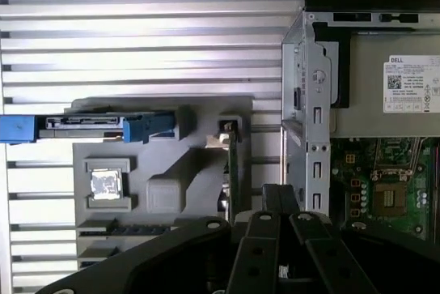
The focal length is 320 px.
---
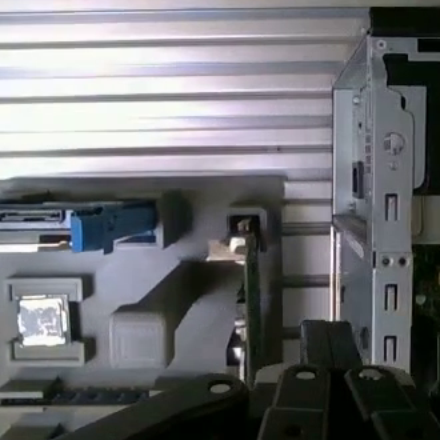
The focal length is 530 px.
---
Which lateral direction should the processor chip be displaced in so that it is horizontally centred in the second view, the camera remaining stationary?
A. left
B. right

B.

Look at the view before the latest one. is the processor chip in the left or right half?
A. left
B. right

A.

